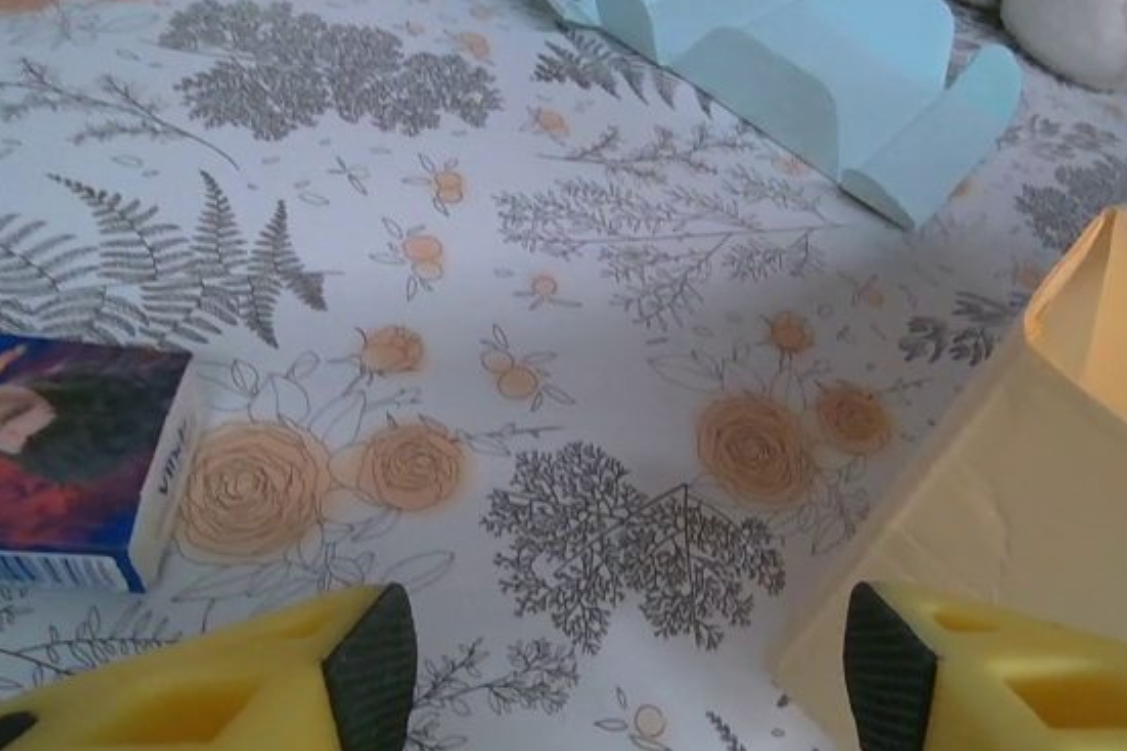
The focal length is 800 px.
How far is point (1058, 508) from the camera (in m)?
0.117
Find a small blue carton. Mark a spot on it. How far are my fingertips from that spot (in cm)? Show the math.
Where the fingertips would meet: at (629, 620), depth ~ 9.4 cm
Small blue carton: at (56, 461), depth ~ 16.7 cm
Forward = object depth - fingertip depth = 16.7 - 9.4 = 7.3 cm
Right of the fingertips ~ -12.0 cm
Down from the fingertips ~ -0.6 cm
Total distance = sqrt(forward**2 + right**2 + down**2) = sqrt(7.3**2 + (-12.0)**2 + (-0.6)**2) = 14.1 cm
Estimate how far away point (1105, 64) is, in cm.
47.0
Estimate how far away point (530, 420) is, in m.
0.238
